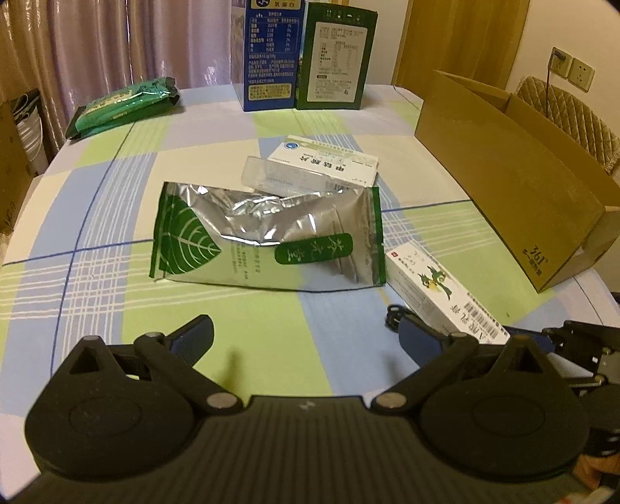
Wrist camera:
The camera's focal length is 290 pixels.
Operator: Suppose the robot wants the cardboard box at (541, 191) dead centre in its view. Should it rotate the camera left or right?
Robot: Right
Operator: To protect a centred gripper from the small white box at (421, 280), on which side should a bumper pad go, right or left?
Robot: Right
